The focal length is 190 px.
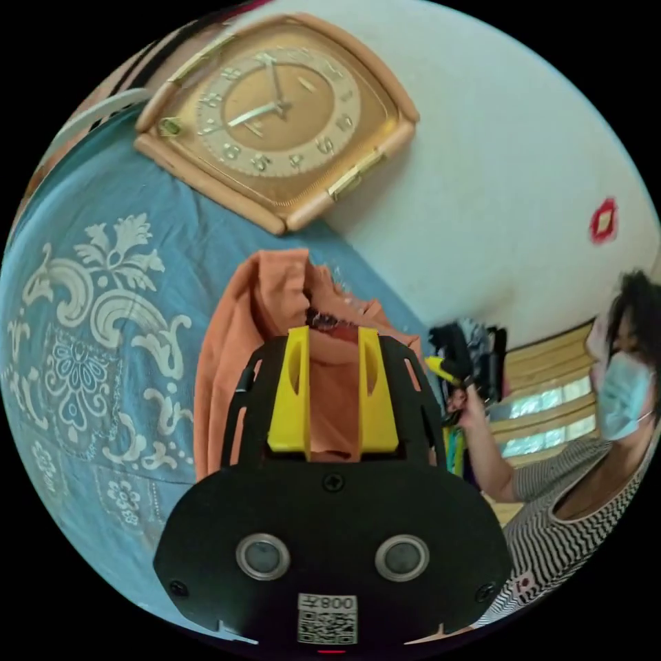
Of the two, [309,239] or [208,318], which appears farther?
[309,239]

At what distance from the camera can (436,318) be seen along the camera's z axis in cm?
129.8

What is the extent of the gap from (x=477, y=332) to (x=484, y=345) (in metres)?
0.10

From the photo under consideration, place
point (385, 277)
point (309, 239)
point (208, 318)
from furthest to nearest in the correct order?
1. point (385, 277)
2. point (309, 239)
3. point (208, 318)

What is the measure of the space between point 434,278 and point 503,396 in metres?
0.87

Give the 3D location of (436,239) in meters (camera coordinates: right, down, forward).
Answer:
(0.447, -0.427, 0.714)

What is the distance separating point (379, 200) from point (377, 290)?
0.41 m

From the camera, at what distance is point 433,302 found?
1.13 metres

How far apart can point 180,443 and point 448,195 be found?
98.5cm

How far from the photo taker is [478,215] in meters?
0.55

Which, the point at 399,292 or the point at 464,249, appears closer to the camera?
the point at 464,249

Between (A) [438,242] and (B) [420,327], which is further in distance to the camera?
(B) [420,327]

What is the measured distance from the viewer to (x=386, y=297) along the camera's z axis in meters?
0.94

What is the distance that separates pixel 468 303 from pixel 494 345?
0.33m

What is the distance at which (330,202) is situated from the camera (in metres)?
0.42

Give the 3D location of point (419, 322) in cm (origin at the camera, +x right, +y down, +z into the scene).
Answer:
(61.2, -10.4, 130.2)

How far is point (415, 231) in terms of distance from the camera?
0.69 meters

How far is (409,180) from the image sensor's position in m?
0.49

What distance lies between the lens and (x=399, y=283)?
1.01 meters

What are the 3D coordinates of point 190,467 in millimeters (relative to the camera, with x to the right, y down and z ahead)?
(-220, 199, 201)

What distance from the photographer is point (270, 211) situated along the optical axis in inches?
16.65

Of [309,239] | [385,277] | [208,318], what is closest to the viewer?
[208,318]

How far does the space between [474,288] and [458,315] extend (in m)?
0.32
